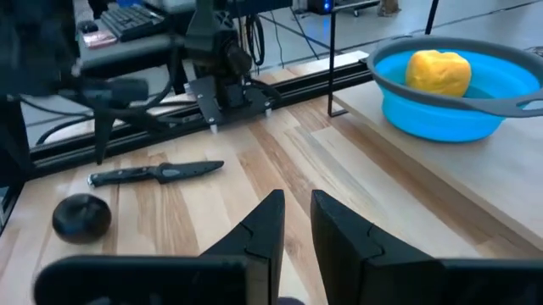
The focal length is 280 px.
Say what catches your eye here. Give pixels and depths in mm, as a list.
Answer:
- blue bowl [449,110]: 294 mm

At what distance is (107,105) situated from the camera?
0.277 m

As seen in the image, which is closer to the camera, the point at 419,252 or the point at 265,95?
the point at 419,252

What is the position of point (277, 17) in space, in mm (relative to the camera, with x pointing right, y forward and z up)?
(72, 3729, 1852)

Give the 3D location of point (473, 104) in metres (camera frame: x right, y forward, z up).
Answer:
(0.193, 0.261, 0.047)

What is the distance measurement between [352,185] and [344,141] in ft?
0.315

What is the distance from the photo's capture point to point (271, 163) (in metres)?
0.411

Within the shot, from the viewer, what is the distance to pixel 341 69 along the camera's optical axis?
61.3cm

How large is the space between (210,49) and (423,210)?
1.197ft

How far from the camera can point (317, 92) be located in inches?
21.96

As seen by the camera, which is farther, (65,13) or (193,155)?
(193,155)

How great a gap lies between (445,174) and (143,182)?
0.395 m

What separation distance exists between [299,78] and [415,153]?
0.324m

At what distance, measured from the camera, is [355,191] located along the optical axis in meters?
0.353

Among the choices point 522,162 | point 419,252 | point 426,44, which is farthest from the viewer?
point 426,44

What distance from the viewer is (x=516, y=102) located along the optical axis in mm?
257

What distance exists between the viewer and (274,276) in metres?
0.067

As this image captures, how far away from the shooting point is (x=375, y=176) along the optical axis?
0.371m
